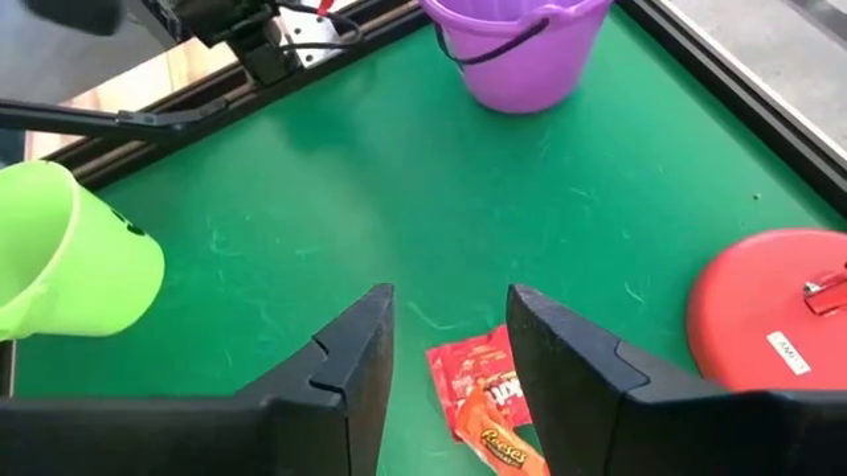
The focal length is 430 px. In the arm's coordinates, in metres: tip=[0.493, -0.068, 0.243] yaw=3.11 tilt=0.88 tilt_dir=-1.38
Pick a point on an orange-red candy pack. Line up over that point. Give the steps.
Orange-red candy pack: pixel (483, 402)
Spot straight below the gripper: (519, 411)
Error right in the image ≈ -0.022 m
Error up in the image ≈ 0.004 m
Image right, in the arm's axes = (cos(yaw), sin(yaw)) = (cos(3.11), sin(3.11)) = (-1.000, 0.032)
Image up, in the arm's axes = (-sin(yaw), cos(yaw)) = (-0.032, -1.000)
Move = error right × image right + error up × image up = -0.022 × (-1.000, 0.032) + 0.004 × (-0.032, -1.000) = (0.022, -0.005) m
Goal = tip + move = (0.493, -0.068) + (0.022, -0.005) = (0.515, -0.073) m
Length of the move = √(0.022² + (-0.005)²) = 0.023 m
Lined up before the move (within 0.02 m)? 0.023 ≥ 0.02, so no
